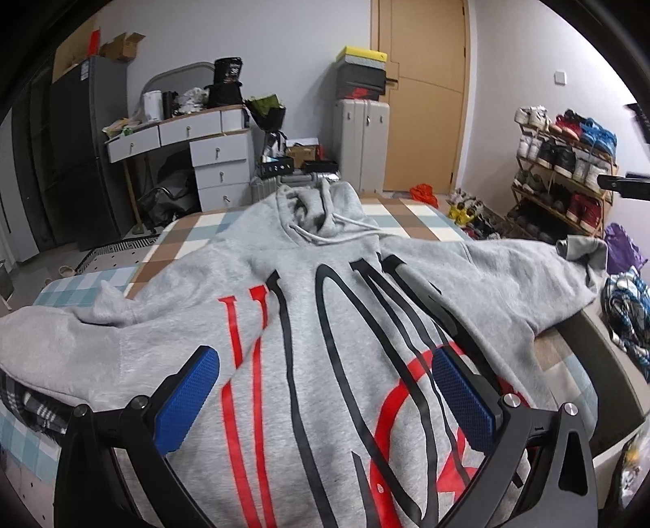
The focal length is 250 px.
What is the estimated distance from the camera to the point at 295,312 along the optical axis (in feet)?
0.810

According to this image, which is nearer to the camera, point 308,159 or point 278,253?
point 278,253

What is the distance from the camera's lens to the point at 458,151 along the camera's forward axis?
1685 mm

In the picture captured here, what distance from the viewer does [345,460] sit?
0.493 feet

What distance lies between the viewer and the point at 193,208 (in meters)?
1.320

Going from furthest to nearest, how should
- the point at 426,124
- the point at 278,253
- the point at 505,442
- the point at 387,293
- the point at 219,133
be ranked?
1. the point at 426,124
2. the point at 219,133
3. the point at 278,253
4. the point at 387,293
5. the point at 505,442

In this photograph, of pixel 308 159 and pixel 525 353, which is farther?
pixel 308 159

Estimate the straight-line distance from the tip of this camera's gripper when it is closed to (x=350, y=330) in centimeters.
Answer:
12.3

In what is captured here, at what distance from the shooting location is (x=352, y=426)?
17.3 cm

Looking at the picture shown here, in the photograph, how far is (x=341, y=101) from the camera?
3.541 feet

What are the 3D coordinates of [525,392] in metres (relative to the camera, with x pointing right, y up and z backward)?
(0.175, -0.100, -0.148)

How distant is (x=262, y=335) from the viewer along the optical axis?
21.8cm

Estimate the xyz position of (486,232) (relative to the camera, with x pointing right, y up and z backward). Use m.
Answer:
(0.945, 0.263, -1.225)

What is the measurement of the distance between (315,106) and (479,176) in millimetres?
1372

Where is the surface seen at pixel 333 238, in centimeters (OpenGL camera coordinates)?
(1.3, 5.7, -36.5)

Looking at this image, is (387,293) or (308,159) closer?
(387,293)

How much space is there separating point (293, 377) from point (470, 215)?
1601 mm

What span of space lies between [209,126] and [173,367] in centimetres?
124.5

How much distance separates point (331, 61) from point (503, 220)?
5.111 feet

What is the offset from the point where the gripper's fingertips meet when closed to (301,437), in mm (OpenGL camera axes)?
(-18, -89, -35)

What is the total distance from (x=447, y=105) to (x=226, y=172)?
5.520ft

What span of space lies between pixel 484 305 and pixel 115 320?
44.1cm

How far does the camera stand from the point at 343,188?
0.421 m

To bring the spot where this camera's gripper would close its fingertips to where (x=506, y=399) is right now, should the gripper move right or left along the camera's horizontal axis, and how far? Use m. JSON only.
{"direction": "right", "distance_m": 0.062}

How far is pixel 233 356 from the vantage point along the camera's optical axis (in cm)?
22.4

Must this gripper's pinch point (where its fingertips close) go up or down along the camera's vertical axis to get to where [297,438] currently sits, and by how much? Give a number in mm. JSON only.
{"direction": "down", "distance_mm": 90}

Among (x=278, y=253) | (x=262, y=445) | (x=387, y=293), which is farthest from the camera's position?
(x=278, y=253)
